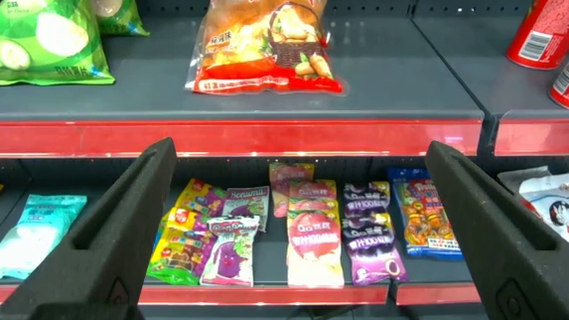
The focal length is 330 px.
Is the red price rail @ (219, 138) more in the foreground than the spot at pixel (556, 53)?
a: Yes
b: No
a
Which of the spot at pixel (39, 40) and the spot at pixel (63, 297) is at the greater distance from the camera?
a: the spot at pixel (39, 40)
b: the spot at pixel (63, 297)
a
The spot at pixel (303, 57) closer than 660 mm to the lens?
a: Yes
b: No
a
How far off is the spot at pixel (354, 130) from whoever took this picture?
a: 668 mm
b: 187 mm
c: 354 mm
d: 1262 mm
c
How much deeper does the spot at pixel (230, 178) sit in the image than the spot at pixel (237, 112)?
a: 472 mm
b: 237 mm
a
